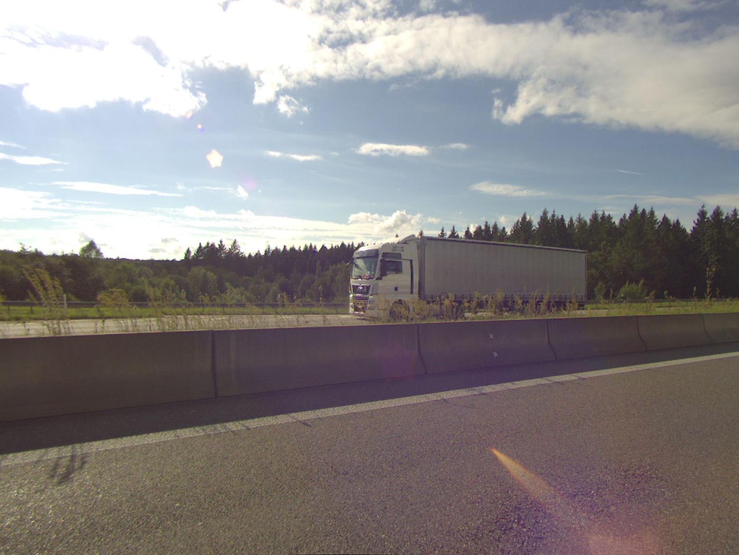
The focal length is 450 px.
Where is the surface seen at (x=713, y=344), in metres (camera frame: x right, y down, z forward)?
(8.72, 1.63, 12.01)

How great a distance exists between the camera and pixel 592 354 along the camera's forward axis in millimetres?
9766

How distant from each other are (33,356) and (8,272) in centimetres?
8845

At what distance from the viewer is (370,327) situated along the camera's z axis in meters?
7.40

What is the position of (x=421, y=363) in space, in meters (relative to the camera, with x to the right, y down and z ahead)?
(0.87, 1.40, 7.74)

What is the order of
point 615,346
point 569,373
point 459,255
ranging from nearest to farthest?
1. point 569,373
2. point 615,346
3. point 459,255

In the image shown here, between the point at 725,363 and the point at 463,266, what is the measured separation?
15.4m

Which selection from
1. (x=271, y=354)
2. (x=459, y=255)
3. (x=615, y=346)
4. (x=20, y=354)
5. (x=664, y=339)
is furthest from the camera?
(x=459, y=255)

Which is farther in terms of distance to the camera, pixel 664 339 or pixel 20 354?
pixel 664 339

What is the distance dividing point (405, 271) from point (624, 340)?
11.9m

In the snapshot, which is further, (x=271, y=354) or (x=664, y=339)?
(x=664, y=339)

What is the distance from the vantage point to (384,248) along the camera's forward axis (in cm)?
2381

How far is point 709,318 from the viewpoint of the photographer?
14126mm

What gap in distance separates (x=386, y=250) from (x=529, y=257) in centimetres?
927

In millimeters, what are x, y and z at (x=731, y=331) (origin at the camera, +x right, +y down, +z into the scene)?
(11087, 1583, 14568)

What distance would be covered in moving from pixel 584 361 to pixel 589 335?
198 centimetres

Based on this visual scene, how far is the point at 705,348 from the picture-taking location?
11127 millimetres

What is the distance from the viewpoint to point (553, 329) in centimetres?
1004

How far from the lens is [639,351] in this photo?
10.4 m

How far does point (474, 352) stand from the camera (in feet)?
27.9

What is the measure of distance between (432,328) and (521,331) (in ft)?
8.01

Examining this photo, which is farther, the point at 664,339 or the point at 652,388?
the point at 664,339

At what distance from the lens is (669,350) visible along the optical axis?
10.9 meters
